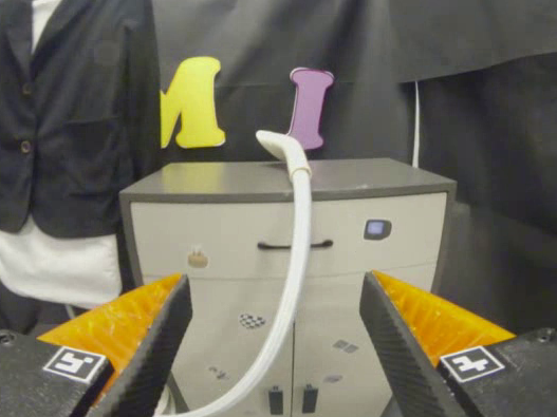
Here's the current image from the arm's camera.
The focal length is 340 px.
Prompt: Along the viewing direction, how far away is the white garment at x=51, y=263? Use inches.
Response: 23.0 in

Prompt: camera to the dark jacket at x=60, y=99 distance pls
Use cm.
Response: 51.2 cm

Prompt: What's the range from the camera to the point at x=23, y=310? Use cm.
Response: 117.8 cm

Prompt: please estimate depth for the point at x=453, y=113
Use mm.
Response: 879 mm

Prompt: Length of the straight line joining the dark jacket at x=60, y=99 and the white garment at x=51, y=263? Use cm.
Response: 37.8 cm

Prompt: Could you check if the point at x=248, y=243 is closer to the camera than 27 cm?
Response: no

